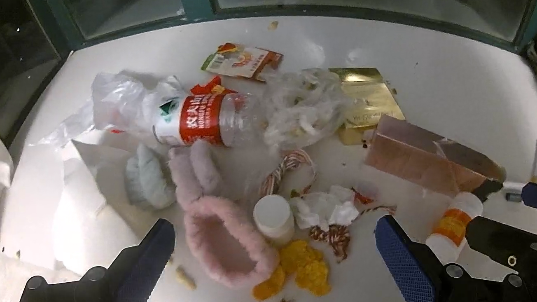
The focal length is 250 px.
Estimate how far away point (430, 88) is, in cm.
34.0
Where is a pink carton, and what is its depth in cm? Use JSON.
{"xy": [425, 156], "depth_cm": 22.0}
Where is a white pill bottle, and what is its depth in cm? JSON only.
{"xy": [274, 218], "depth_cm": 19.4}
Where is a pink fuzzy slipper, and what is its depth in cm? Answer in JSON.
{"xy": [227, 244], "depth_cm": 21.4}
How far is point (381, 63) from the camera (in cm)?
37.8
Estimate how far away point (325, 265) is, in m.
0.220
